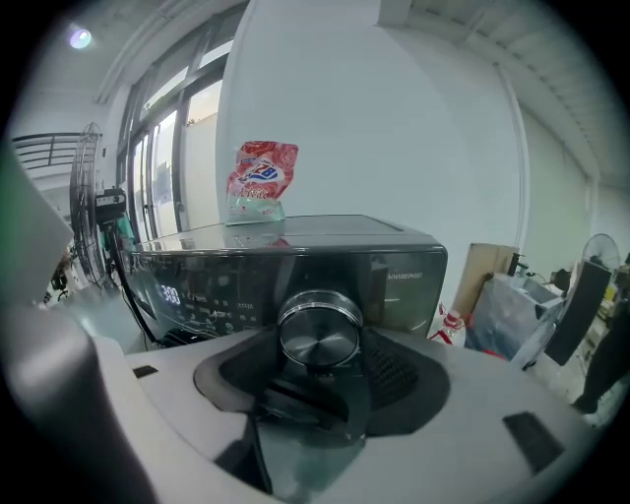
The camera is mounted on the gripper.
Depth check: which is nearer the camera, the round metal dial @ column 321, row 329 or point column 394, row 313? Going with the round metal dial @ column 321, row 329.
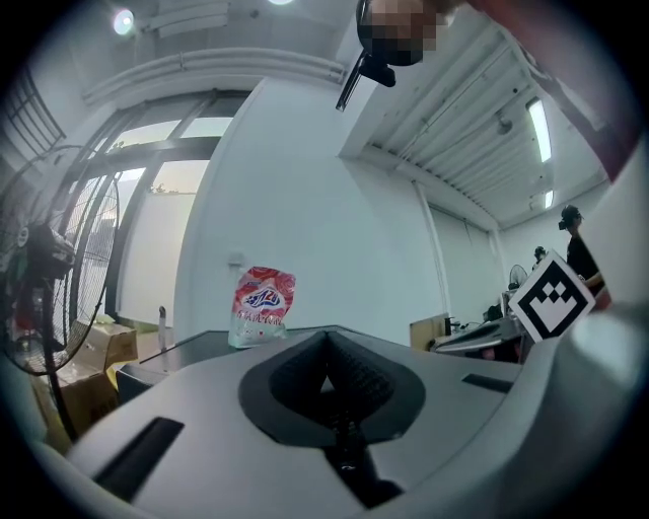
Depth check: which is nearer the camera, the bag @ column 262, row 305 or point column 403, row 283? Going with the bag @ column 262, row 305.
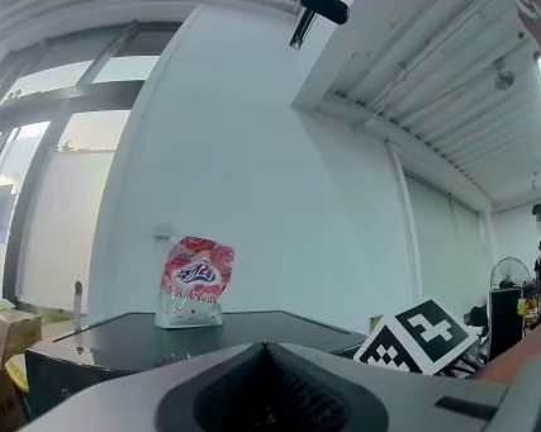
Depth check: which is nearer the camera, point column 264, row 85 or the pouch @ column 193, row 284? Going with the pouch @ column 193, row 284.
